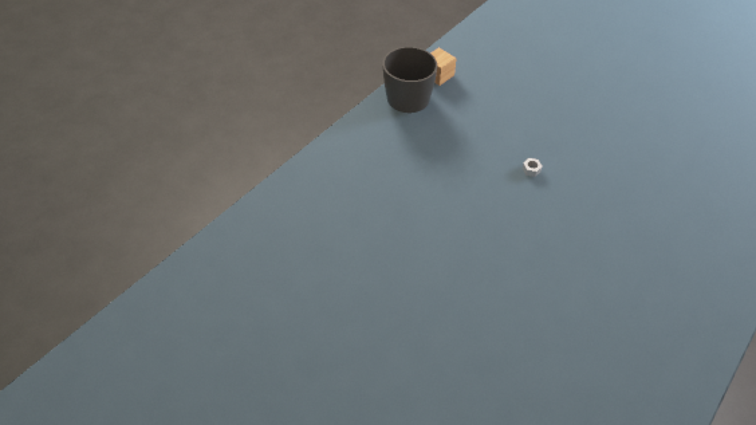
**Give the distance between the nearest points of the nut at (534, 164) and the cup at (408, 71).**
14.9cm.

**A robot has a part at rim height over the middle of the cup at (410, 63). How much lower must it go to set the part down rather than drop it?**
5.2cm.

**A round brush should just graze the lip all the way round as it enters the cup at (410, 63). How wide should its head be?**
6.3cm.

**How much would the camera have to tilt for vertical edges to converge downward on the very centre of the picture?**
39 deg.

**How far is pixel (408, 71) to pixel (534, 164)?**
20.8cm.

